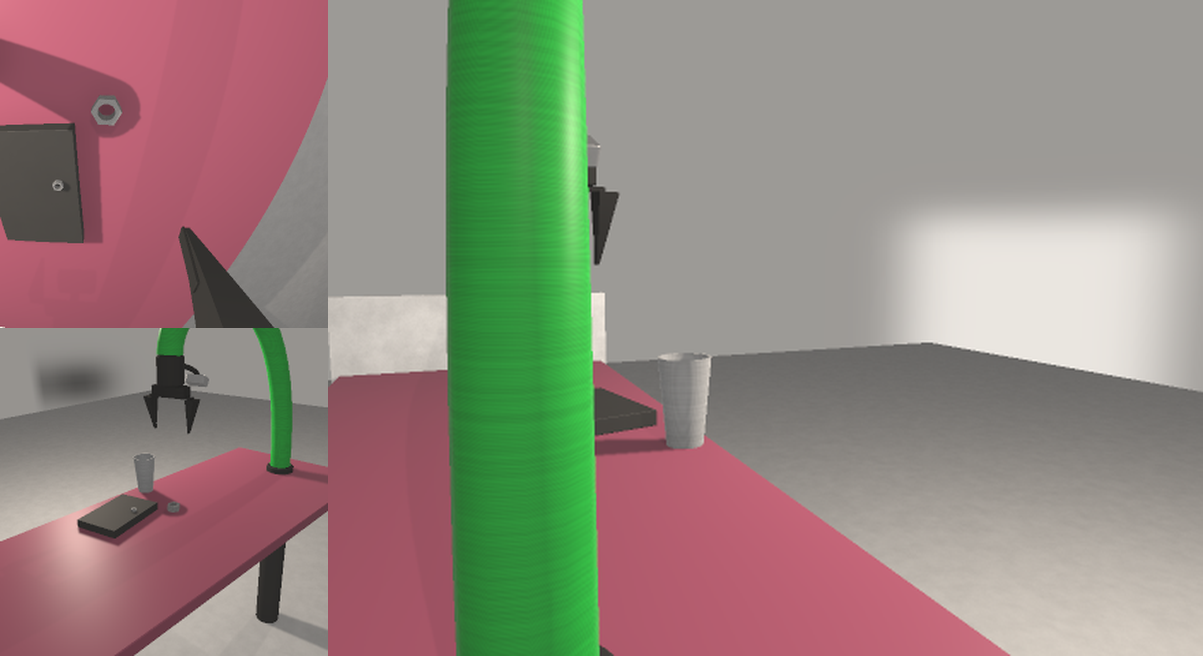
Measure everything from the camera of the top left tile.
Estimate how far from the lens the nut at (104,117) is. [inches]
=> 13.1 inches
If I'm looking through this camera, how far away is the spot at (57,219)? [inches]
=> 15.3 inches
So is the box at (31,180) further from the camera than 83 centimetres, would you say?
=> no
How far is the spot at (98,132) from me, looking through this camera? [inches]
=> 13.9 inches
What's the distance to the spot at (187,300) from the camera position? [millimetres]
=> 589 millimetres
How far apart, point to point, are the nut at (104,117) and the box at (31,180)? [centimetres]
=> 13.0 centimetres
